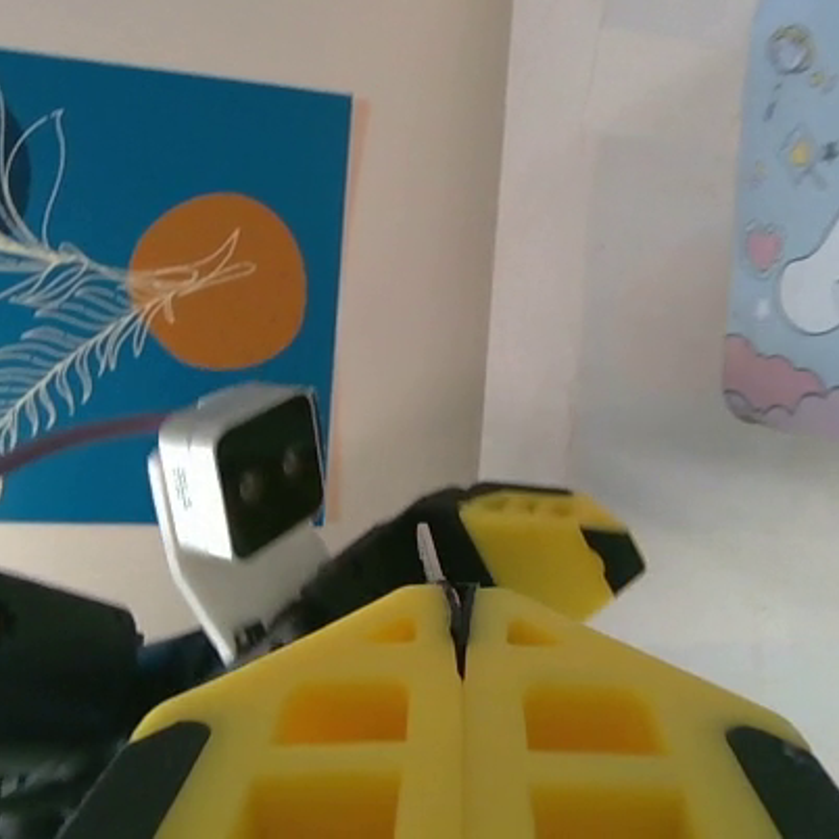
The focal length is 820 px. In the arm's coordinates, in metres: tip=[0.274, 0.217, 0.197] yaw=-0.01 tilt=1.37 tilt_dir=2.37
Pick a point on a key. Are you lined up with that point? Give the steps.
Key: pixel (428, 554)
Spot straight below the gripper: right of the image
Offset right in the image ≈ -0.190 m
Offset up in the image ≈ 0.013 m
Image right, in the arm's axes = (cos(yaw), sin(yaw)) = (cos(-0.01), sin(-0.01)) = (1.000, -0.010)
Image up, in the arm's axes = (-sin(yaw), cos(yaw)) = (0.010, 1.000)
Move = offset right · image right + offset up · image up = -0.190 · (1.000, -0.010) + 0.013 · (0.010, 1.000) = (-0.190, 0.015) m
Target = tip + move = (0.274, 0.217) + (-0.190, 0.015) = (0.084, 0.232) m
Distance to move = √((-0.190)² + 0.015²) = 0.191 m
Lined up (within 0.02 m)? 0.191 ≥ 0.02, so no
